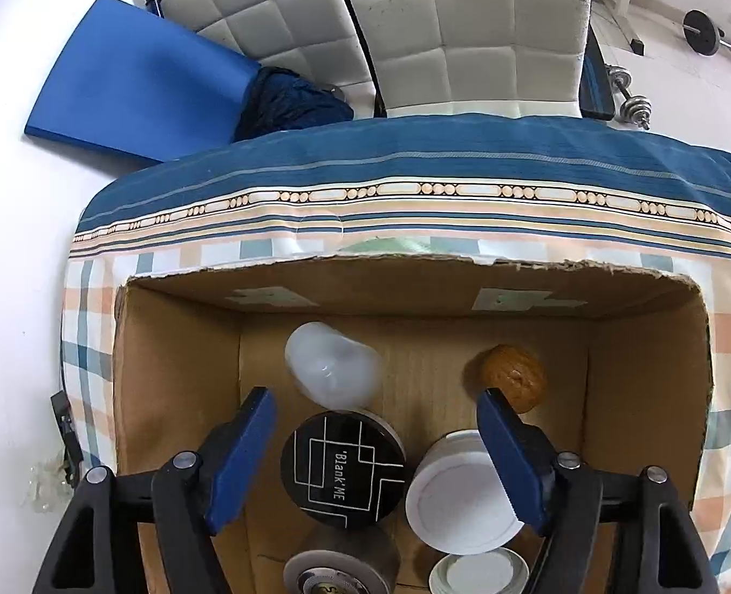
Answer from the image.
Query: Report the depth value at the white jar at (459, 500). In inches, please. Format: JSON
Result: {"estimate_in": 5.7}
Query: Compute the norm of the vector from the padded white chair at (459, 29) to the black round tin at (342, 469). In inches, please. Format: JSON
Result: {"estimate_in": 24.6}
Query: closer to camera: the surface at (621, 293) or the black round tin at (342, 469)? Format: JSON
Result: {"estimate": "surface at (621, 293)"}
